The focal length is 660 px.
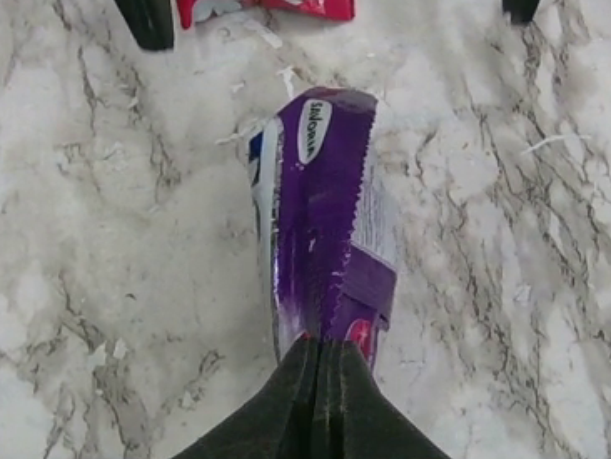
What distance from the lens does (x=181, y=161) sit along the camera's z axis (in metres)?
0.324

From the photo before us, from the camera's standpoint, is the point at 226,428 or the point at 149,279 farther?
the point at 149,279

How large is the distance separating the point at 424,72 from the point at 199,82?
0.114m

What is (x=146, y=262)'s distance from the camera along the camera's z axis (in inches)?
12.23

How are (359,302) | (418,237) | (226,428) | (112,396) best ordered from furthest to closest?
(418,237)
(112,396)
(359,302)
(226,428)

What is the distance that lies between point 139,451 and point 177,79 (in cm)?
17.8

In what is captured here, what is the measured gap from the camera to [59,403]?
29.4cm

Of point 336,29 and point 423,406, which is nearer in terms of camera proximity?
point 423,406

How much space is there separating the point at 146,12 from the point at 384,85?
19.5cm

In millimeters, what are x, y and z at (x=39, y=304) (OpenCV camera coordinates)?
(-120, 34, 305)

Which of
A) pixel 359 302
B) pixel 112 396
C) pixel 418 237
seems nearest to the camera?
pixel 359 302

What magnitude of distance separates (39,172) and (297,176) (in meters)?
0.189

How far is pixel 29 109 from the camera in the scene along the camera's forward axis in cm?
32.8

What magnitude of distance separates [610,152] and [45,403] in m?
0.299

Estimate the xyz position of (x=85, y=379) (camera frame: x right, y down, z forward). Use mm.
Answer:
(-98, 67, 297)

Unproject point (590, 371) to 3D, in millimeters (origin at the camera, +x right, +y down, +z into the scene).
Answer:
(137, 68, 303)

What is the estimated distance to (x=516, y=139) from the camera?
33.2cm

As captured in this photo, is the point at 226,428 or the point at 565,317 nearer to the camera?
the point at 226,428

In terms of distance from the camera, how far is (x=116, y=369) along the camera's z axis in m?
0.298

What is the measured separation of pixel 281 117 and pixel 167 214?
0.459 feet

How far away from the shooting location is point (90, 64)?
335mm

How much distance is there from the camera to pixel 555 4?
13.88 inches

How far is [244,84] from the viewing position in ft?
1.098
